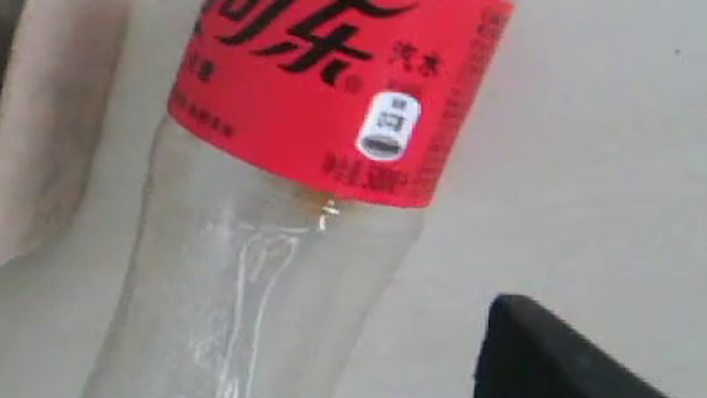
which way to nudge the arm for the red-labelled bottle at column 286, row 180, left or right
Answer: right
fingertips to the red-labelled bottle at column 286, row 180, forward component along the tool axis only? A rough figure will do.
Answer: 2 inches
